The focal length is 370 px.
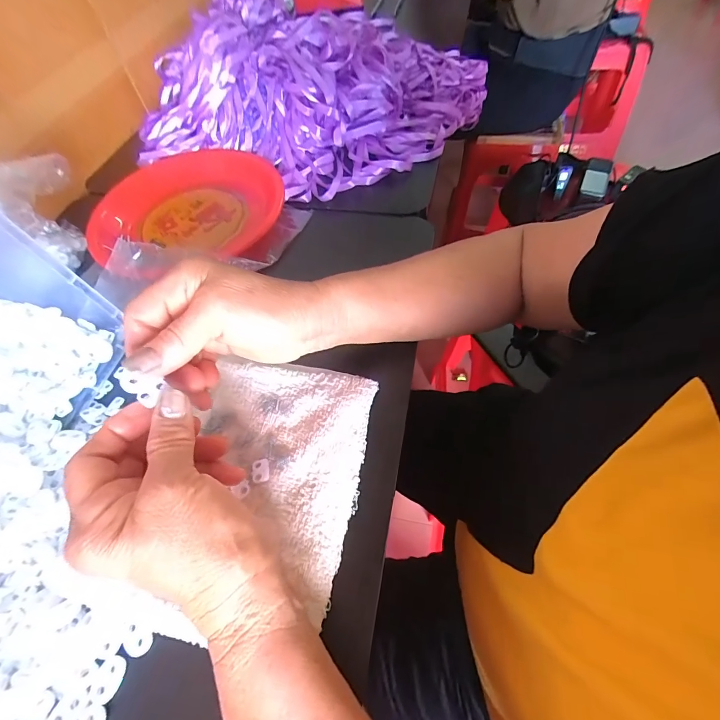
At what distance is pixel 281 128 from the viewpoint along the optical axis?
48.0cm

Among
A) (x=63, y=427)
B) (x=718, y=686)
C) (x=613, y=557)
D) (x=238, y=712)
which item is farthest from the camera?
(x=63, y=427)

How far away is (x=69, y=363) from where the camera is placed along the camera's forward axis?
0.333 m

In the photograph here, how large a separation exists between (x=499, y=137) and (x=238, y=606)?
1237mm

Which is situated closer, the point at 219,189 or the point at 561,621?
the point at 561,621

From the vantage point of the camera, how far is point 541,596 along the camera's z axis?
0.214 meters

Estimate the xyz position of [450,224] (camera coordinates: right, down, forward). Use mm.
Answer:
(359, -539, 1462)

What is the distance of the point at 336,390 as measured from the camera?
29.6 cm

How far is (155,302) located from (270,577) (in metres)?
0.169

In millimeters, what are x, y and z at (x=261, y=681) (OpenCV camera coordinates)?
(-43, 141, 161)

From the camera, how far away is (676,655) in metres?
0.148

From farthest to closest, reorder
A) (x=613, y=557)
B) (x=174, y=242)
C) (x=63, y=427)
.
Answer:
(x=174, y=242) > (x=63, y=427) > (x=613, y=557)

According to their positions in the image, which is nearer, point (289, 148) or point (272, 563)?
point (272, 563)

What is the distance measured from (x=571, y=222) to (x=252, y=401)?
0.313m

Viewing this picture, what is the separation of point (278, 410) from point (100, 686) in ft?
0.644

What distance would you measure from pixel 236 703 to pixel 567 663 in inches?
6.25

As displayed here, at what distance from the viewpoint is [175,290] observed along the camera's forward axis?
0.225 m

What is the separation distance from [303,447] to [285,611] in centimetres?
11.0

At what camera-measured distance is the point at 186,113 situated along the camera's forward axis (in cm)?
50.1

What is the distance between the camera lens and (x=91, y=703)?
8.55 inches

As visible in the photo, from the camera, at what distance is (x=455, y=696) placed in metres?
0.335

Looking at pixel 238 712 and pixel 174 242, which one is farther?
pixel 174 242

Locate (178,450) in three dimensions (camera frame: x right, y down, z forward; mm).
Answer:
(-97, 48, 196)
